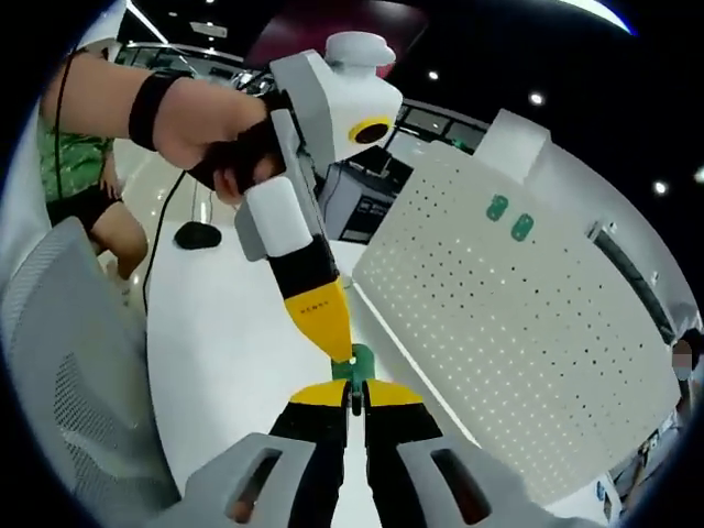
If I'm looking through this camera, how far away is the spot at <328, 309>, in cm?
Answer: 10.2 cm
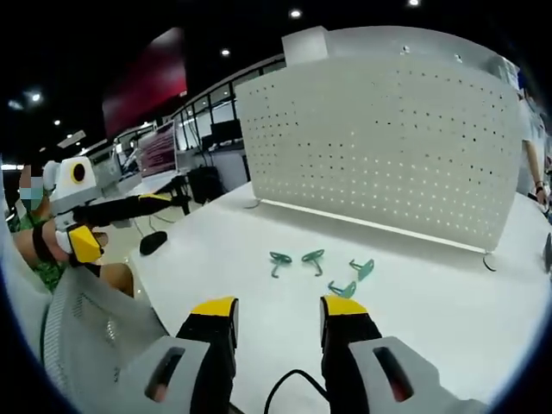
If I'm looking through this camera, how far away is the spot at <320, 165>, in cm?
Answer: 40.0 cm
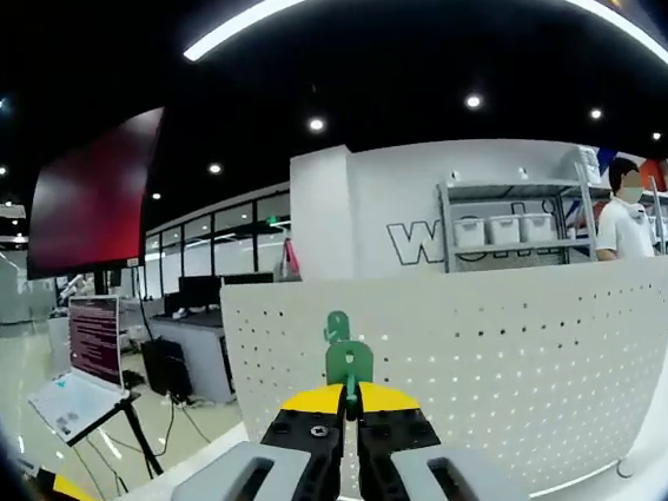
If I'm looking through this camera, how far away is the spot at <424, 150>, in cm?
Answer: 261.0 cm
